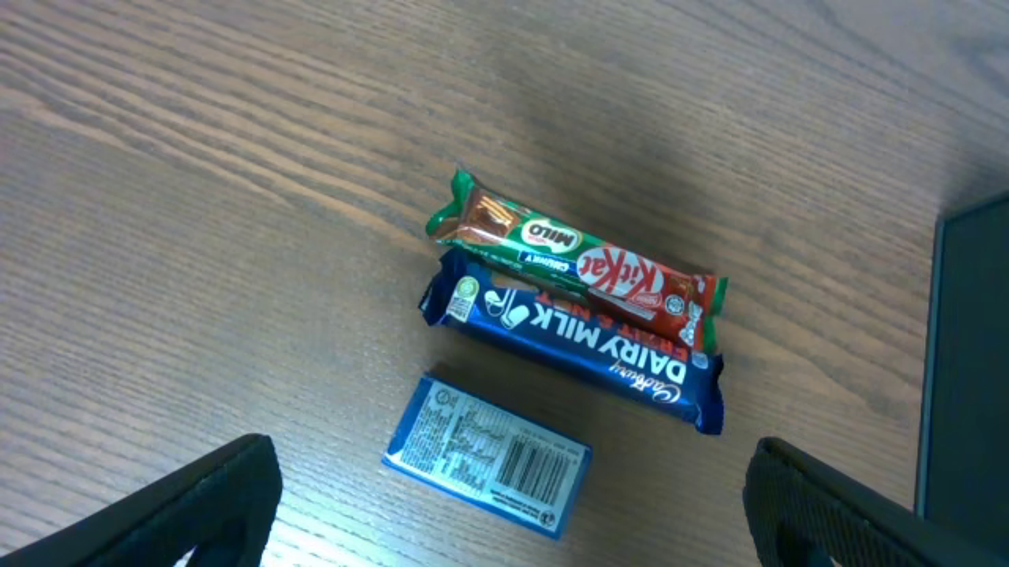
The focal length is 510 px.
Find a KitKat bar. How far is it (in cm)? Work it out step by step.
Location: (527, 243)
Opposite edges: (448, 206), (715, 316)
Apparent span = sqrt((715 - 448)^2 + (316 - 206)^2) = 289 px
Real span ≈ 13.4 cm
Distance from the camera = focal length * real span / apparent span = 510 * 13.4 / 289 = 23.6 cm
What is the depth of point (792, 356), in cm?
25.3
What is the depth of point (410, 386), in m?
0.226
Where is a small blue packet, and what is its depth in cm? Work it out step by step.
Location: (475, 449)
Opposite edges: (402, 418), (575, 495)
Apparent span = sqrt((575 - 402)^2 + (495 - 418)^2) = 189 px
Real span ≈ 7.5 cm
Distance from the camera = focal length * real span / apparent span = 510 * 7.5 / 189 = 20.2 cm
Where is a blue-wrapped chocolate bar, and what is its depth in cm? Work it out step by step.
Location: (513, 315)
Opposite edges: (432, 281), (721, 399)
Apparent span = sqrt((721 - 432)^2 + (399 - 281)^2) = 312 px
Real span ≈ 13.8 cm
Distance from the camera = focal length * real span / apparent span = 510 * 13.8 / 312 = 22.6 cm
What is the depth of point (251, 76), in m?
0.255
